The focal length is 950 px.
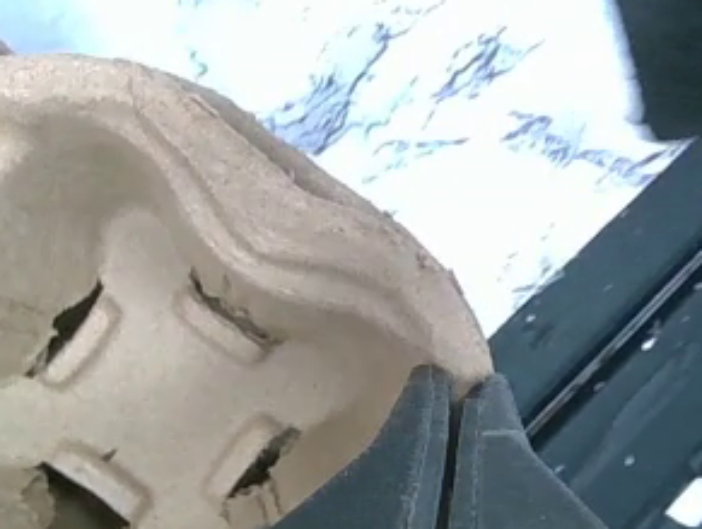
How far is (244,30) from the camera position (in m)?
0.253

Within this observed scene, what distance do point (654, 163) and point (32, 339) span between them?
0.188m

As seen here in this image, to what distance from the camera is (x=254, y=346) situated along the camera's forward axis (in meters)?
0.170

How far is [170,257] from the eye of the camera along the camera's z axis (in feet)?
0.561

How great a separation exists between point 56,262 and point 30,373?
25 millimetres

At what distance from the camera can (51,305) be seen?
17.7cm

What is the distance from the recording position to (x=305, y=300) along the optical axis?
0.146 m

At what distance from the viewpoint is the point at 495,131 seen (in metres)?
0.271

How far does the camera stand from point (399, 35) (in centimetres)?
26.2

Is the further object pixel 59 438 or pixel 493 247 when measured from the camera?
pixel 493 247

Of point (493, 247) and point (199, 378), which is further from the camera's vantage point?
point (493, 247)

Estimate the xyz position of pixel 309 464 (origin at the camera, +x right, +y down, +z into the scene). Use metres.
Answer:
(-0.007, 0.036, 0.172)

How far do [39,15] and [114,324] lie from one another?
99 mm

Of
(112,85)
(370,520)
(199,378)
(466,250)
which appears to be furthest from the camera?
(466,250)

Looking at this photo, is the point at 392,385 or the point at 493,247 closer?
the point at 392,385

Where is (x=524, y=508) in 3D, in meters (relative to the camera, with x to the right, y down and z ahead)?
(0.017, 0.023, 0.089)

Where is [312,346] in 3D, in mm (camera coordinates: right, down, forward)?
(-6, 14, 162)

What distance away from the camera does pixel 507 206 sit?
27.2cm

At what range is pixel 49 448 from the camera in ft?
0.600

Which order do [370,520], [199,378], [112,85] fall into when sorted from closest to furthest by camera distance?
[370,520] → [112,85] → [199,378]

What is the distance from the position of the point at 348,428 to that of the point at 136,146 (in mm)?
58

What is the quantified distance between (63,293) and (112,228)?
15mm

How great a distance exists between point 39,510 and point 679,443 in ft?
0.636
